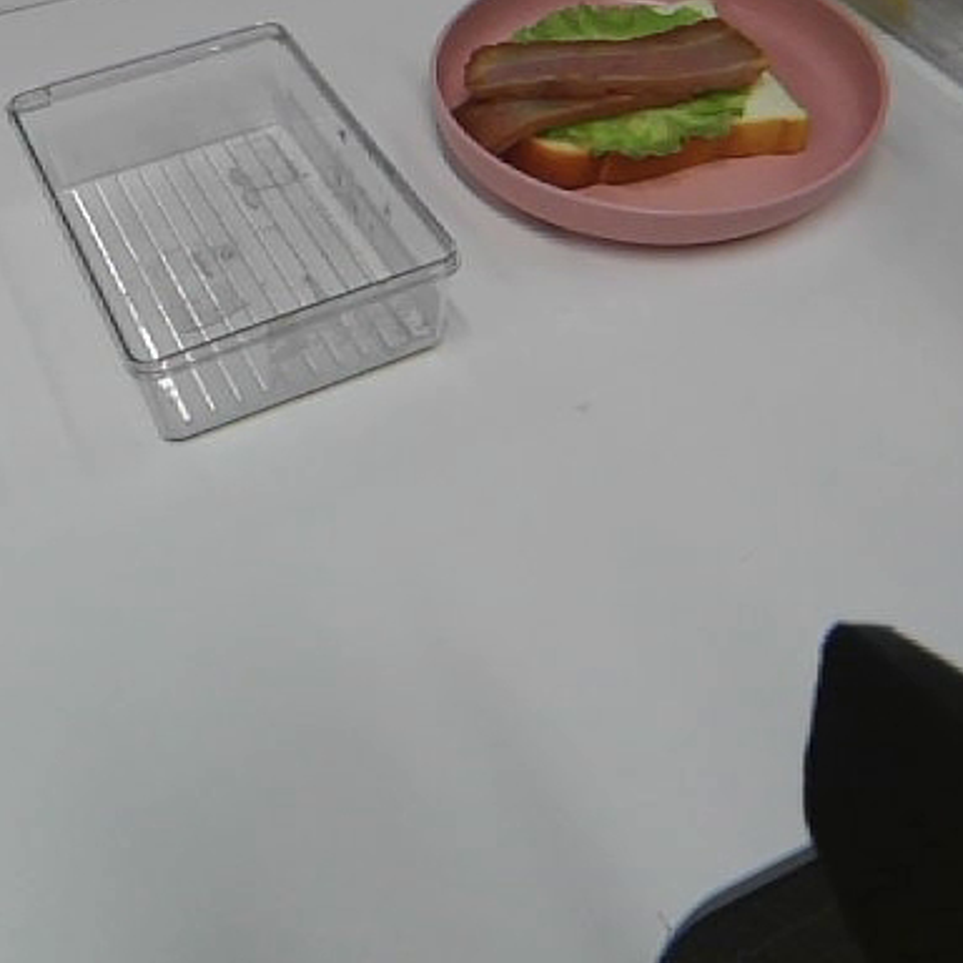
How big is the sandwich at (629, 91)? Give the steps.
Physical size ≈ 15.0 cm
Edges: (454, 108), (776, 77)
Apparent size = √((776 - 454)² + (108 - 77)²) = 323 px
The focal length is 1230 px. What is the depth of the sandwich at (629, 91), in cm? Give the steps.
Distance from the camera = focal length × physical size / apparent size = 1230 × 15.0 / 323 = 57.1 cm
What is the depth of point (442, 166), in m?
0.586
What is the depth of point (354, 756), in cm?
38.8
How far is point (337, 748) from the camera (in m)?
0.390
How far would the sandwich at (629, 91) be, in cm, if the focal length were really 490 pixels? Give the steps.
Distance from the camera = focal length × physical size / apparent size = 490 × 15.0 / 323 = 22.8 cm
